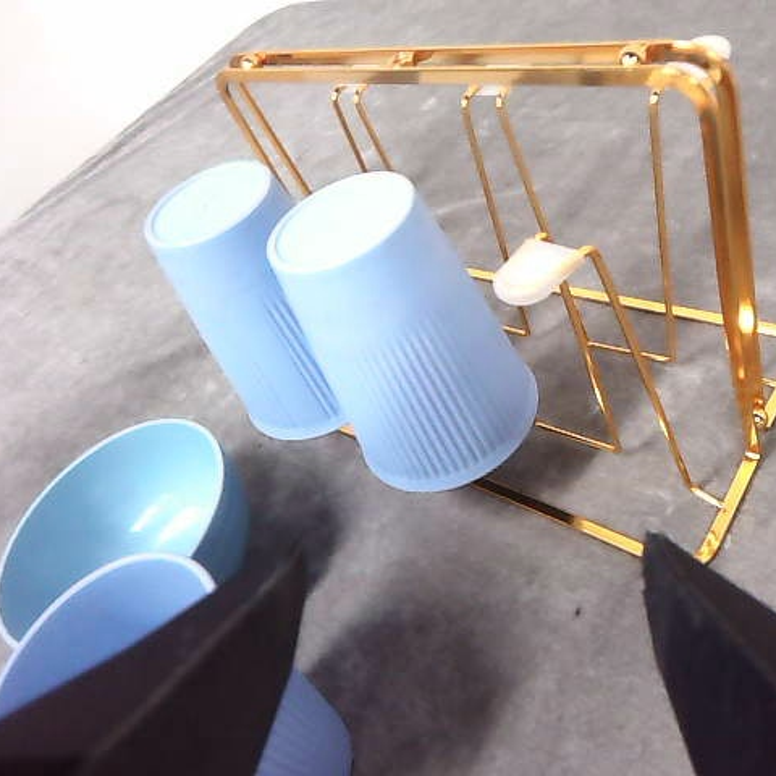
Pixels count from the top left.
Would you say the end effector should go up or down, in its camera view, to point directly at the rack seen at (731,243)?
Up
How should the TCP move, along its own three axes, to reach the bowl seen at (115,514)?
Left by 0.183 m, down by 0.126 m and forward by 0.223 m
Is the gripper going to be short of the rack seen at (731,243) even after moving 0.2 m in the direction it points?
No
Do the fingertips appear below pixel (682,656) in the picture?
No
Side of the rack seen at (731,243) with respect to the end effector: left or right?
Right
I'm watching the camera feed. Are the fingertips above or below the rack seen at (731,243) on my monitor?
Below
